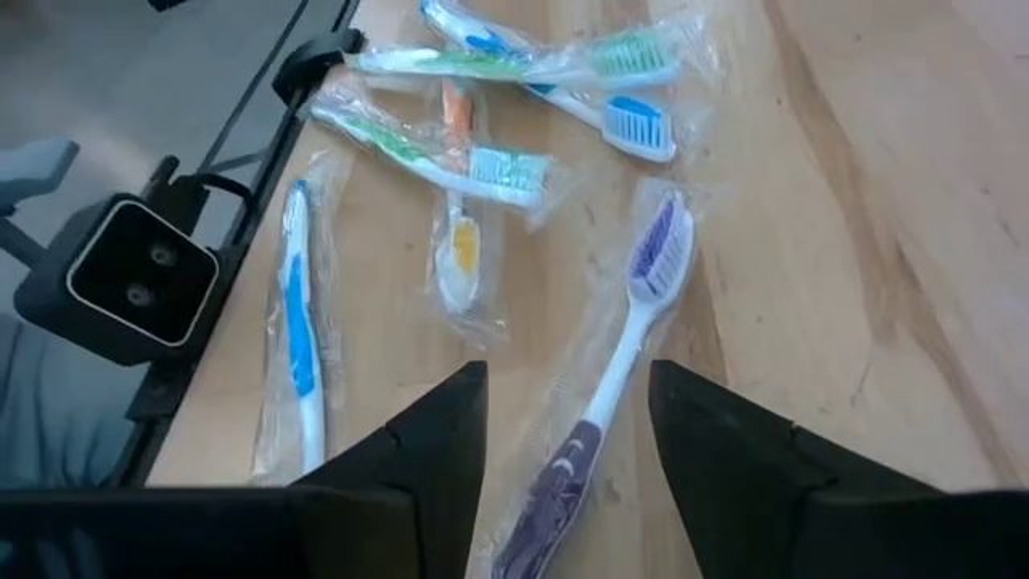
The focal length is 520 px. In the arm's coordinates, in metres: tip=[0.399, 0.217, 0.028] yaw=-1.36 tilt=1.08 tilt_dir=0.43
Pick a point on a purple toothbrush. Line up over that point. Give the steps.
Purple toothbrush: at (626, 348)
Spot straight below the gripper: (601, 430)
Offset right in the picture: about 0.009 m
Offset up in the picture: about 0.022 m
Picture right, in the arm's axes = (cos(yaw), sin(yaw)) = (cos(-1.36), sin(-1.36)) = (0.209, -0.978)
Picture up, in the arm's axes = (-sin(yaw), cos(yaw)) = (0.978, 0.209)
Move = offset right * picture right + offset up * picture up = 0.009 * (0.209, -0.978) + 0.022 * (0.978, 0.209) = (0.023, -0.004) m
Goal = tip + move = (0.399, 0.217) + (0.023, -0.004) = (0.422, 0.213) m
Distance to move = sqrt(0.023^2 + (-0.004)^2) = 0.023 m
Already lined up (within 0.02 m)? 0.023 >= 0.02, so no
